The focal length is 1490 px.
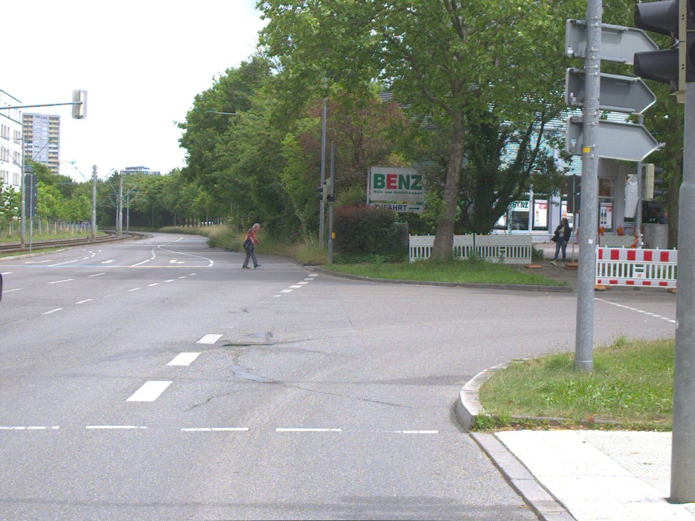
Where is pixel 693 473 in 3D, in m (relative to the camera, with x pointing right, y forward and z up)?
(2.17, 9.39, -1.33)

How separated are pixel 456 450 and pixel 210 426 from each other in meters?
2.03

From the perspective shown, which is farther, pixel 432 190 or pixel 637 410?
pixel 432 190

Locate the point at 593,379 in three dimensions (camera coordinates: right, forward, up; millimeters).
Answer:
(2240, 13638, -1079)

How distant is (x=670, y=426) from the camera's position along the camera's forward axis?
36.7 feet

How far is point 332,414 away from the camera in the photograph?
12177mm

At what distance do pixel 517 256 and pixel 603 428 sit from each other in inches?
1491

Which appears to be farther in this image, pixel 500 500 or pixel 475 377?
pixel 475 377

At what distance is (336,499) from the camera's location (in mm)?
8470

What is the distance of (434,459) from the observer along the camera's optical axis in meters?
9.94

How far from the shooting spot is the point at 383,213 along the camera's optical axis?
177 ft

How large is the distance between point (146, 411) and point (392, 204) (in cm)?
4345

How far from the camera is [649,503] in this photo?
8.21 metres

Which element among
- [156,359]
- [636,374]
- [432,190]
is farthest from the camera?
[432,190]

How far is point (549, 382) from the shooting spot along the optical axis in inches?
520

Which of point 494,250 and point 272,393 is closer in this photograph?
point 272,393

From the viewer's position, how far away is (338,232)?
55536 millimetres

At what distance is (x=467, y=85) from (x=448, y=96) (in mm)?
3979

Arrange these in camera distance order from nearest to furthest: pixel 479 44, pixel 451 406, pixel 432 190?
pixel 451 406 < pixel 479 44 < pixel 432 190

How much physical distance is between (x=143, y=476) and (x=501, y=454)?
7.94 feet

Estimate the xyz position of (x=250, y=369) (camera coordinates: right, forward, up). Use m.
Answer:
(-1.01, 15.60, -1.14)

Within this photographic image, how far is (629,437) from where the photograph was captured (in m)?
10.9

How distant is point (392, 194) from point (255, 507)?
4719cm
